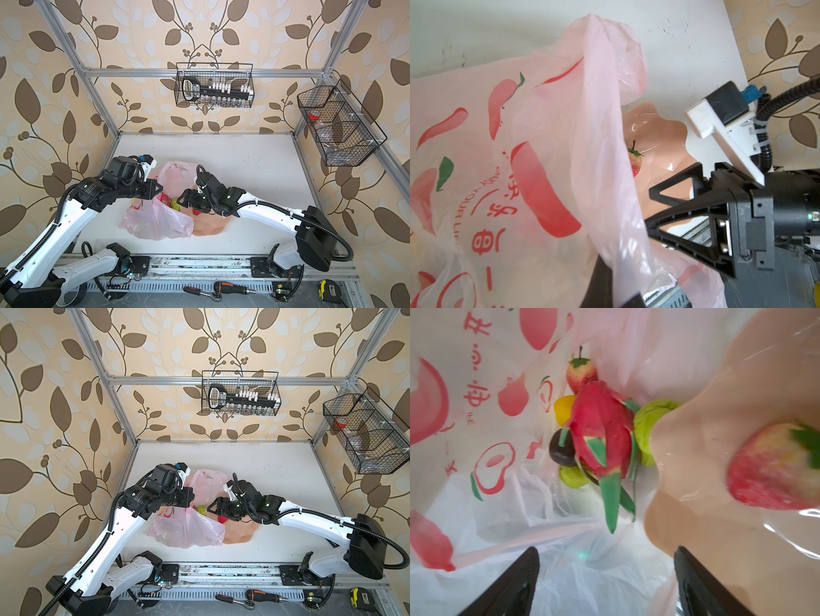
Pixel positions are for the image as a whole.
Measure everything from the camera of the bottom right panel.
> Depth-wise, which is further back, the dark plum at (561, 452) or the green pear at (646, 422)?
the dark plum
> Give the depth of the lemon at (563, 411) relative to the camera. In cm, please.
30.3 cm
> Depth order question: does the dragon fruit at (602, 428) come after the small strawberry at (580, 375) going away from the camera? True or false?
false
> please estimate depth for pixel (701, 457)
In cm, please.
18.4 cm
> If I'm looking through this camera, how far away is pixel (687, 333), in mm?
199 mm
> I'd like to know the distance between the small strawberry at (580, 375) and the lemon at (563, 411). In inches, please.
2.5 in
